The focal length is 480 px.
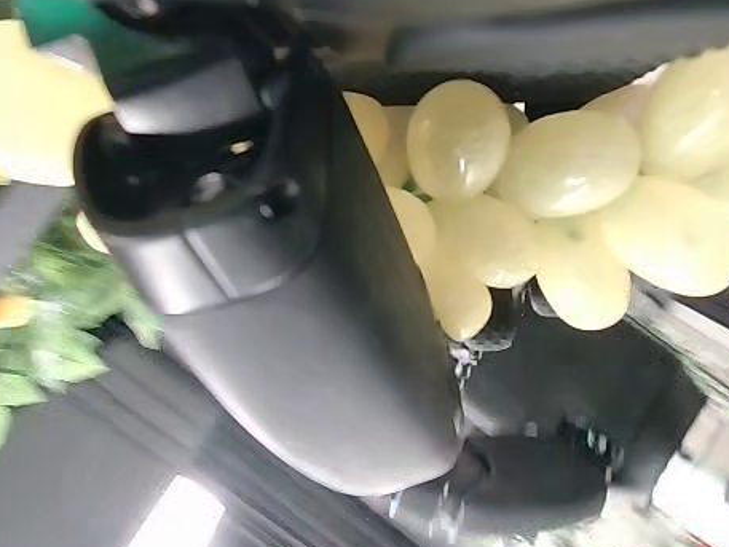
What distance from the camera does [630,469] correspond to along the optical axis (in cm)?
21.8

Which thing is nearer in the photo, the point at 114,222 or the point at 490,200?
the point at 114,222

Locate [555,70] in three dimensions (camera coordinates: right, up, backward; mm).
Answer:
(30, 32, -71)

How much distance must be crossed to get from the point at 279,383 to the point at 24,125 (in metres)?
0.073

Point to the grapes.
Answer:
(613, 188)

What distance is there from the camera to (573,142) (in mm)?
84

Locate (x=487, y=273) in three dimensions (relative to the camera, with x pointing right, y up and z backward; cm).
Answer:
(2.7, 0.0, -10.1)

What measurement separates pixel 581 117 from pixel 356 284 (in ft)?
0.187

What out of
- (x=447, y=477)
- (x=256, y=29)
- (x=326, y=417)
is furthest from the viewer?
(x=447, y=477)

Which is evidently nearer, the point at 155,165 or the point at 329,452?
the point at 155,165

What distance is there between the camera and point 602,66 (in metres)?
0.063

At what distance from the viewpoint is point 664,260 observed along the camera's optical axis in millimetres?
89

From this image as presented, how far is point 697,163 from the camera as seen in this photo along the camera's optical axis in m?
0.084

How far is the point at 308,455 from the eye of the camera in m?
0.084

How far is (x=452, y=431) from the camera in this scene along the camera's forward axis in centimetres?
9.5

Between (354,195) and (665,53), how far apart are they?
43 mm

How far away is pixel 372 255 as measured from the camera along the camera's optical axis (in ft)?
0.213

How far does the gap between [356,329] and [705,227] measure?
7.2cm
